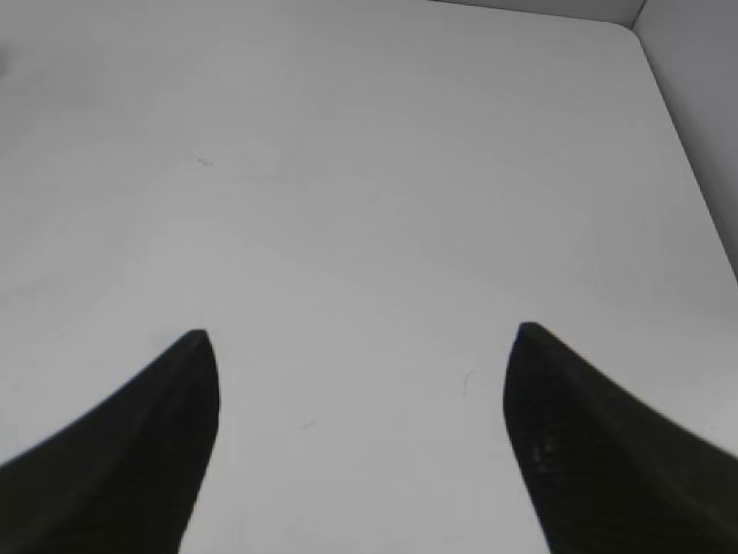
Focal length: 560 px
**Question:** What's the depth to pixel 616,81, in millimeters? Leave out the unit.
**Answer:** 553

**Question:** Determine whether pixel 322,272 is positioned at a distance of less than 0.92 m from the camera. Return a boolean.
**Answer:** true

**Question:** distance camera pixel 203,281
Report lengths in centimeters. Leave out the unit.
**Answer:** 37.7

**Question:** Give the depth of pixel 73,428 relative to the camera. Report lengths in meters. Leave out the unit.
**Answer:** 0.081

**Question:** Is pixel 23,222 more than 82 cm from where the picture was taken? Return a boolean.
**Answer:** false

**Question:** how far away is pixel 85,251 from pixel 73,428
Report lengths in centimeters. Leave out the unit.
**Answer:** 33.9

